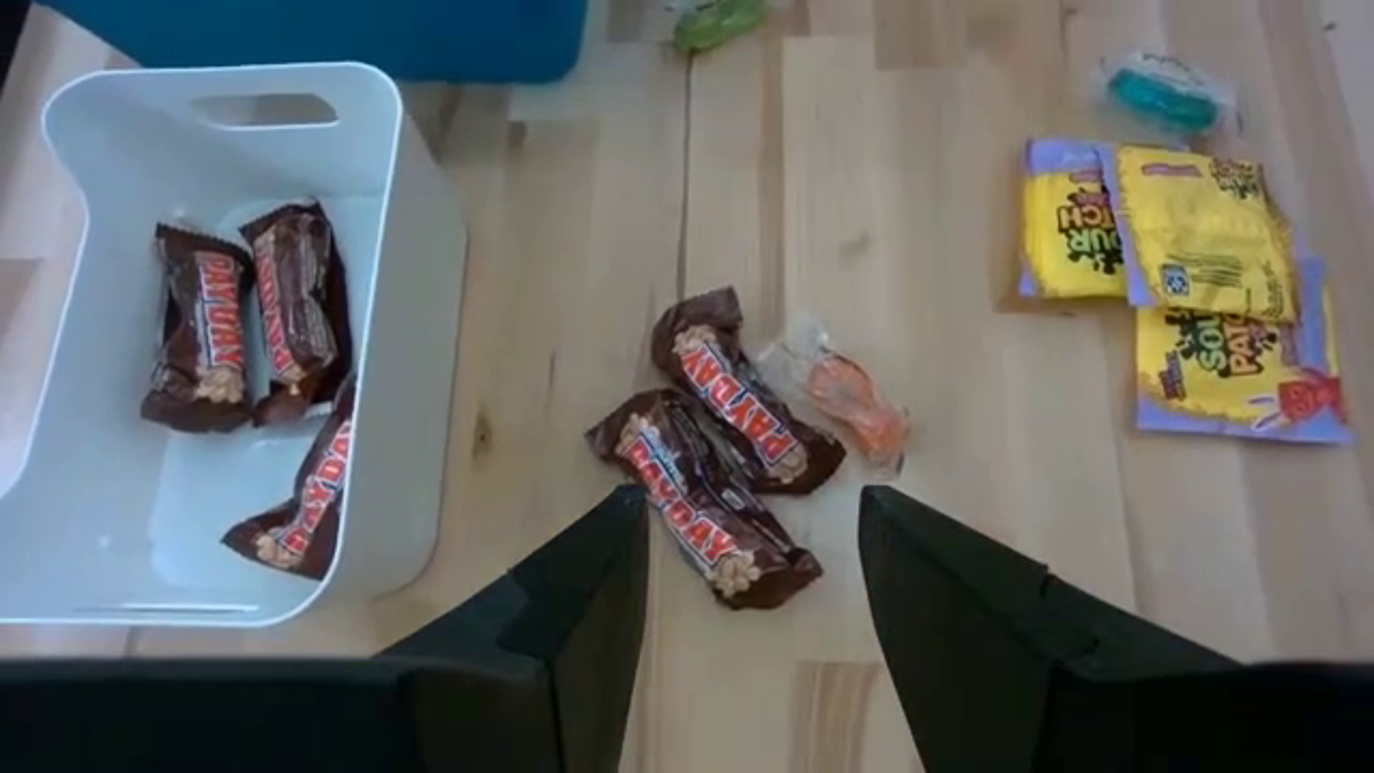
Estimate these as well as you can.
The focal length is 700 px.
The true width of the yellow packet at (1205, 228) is 7.1 cm.
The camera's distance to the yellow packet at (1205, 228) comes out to 27.7 cm.
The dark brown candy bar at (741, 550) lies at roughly 25.2 cm from the camera.
